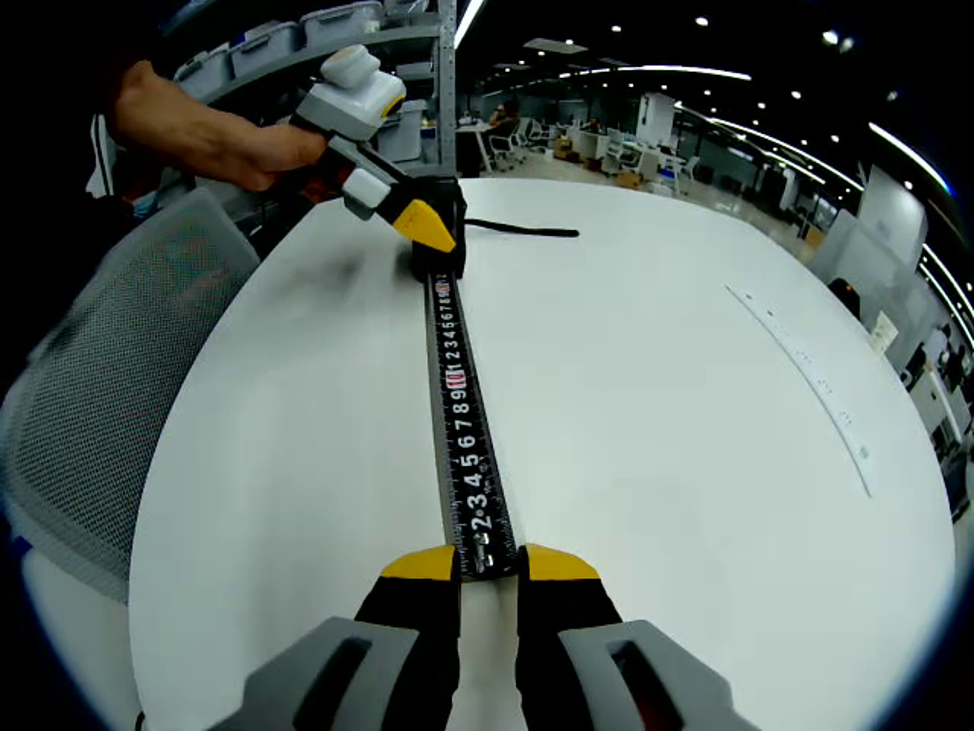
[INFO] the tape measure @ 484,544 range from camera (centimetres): 11
